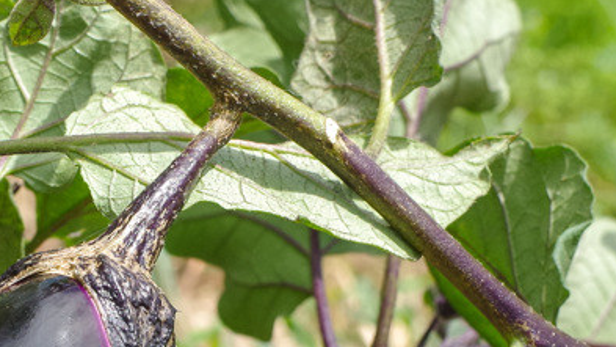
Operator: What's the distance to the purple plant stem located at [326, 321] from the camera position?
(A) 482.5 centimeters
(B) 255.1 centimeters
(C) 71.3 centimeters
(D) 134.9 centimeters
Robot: (C)
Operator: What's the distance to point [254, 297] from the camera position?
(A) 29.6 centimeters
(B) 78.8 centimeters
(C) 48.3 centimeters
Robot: (B)
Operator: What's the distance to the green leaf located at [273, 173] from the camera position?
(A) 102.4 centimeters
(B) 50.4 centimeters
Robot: (B)
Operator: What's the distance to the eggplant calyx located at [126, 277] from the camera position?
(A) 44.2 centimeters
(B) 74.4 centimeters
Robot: (A)
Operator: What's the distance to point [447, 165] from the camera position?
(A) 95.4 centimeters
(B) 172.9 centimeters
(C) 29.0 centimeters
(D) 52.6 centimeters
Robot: (D)
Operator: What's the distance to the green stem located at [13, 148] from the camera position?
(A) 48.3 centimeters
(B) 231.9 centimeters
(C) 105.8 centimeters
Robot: (A)
